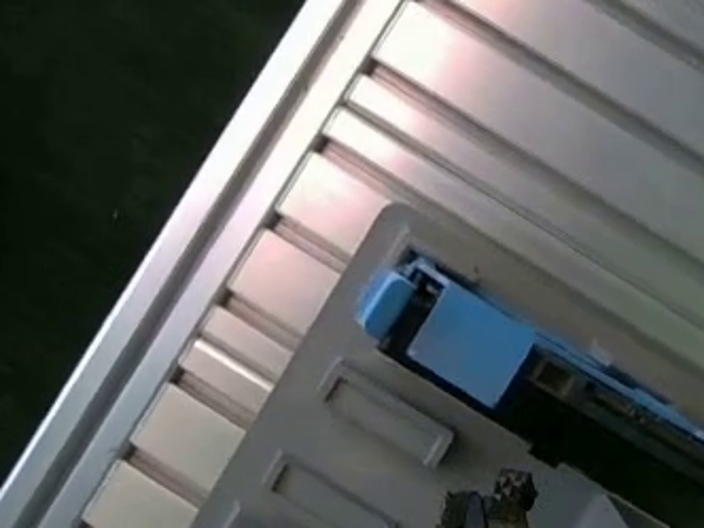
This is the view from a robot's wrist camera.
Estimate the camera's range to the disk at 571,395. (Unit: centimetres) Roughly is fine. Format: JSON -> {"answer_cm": 21}
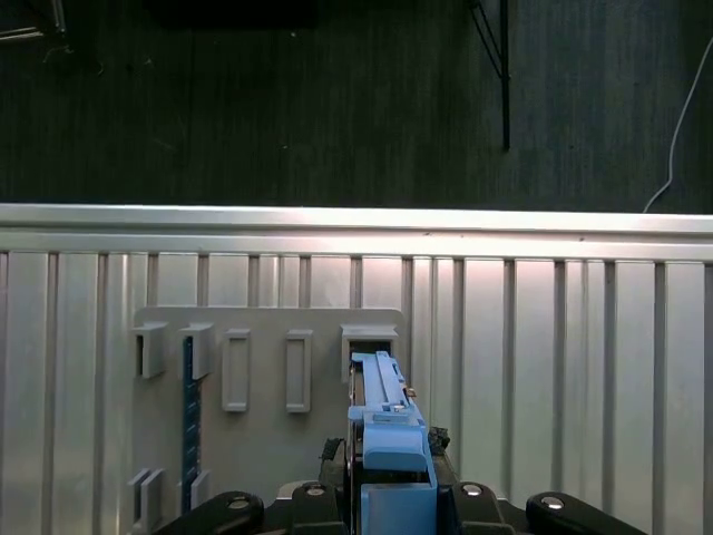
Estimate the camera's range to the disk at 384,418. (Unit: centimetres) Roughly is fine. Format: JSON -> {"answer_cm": 15}
